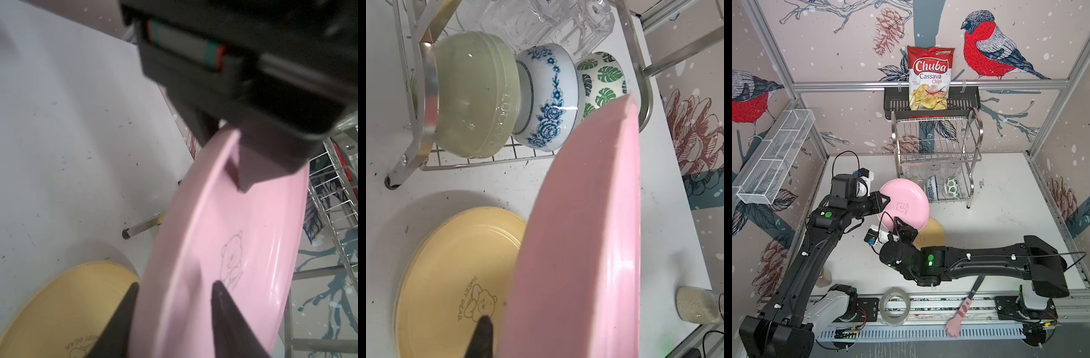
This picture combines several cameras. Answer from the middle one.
1. Where along the depth axis is the spot at (690, 128), counting from the camera?
81.5 cm
2. What depth does the camera see the tan-yellow plate @ (450, 281) at?
31.1 cm
3. Distance of the leaf-print bowl @ (600, 84) relative to the tan-yellow plate @ (450, 281)?
27.2 cm
4. camera to the blue-patterned bowl @ (548, 96) distance pls
29.3 cm
5. how much deeper in the frame is the leaf-print bowl @ (600, 84) than the spot at (436, 123)
15.0 cm
6. Determine whether the pale green bowl @ (472, 96) is located at a distance greater than 14 cm from the camera. Answer yes or no.
yes
